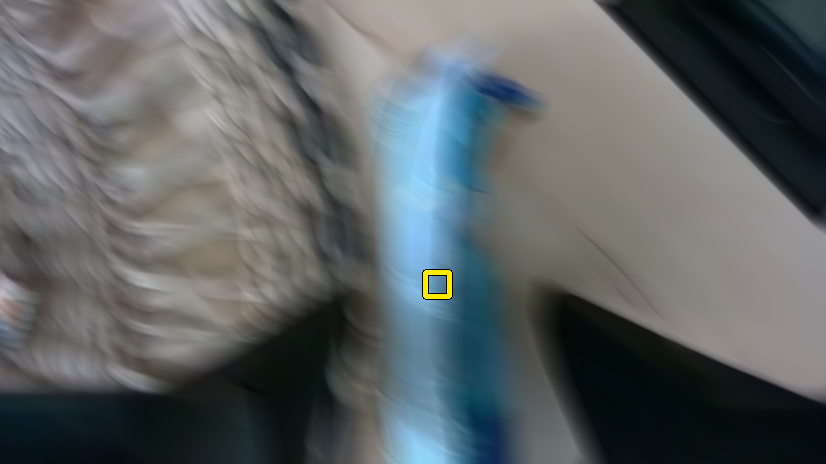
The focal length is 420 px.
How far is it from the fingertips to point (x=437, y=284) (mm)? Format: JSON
{"estimate_mm": 24}
